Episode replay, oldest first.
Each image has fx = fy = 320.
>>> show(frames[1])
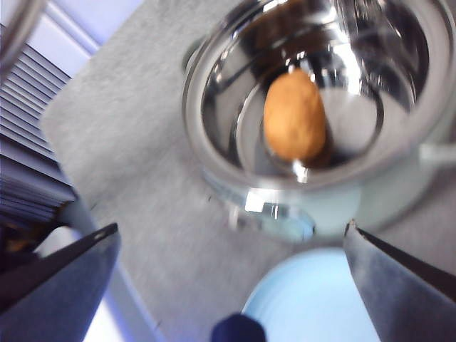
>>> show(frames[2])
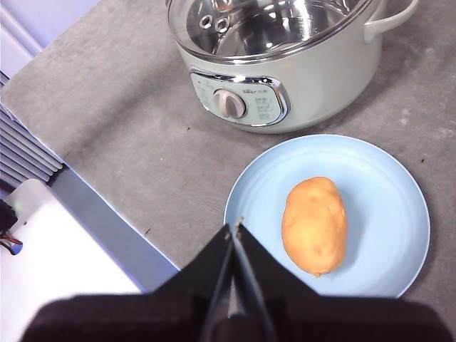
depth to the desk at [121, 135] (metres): 0.509
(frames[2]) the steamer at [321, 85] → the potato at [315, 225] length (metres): 0.149
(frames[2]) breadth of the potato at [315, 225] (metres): 0.059
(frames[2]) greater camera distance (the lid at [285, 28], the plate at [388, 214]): lid
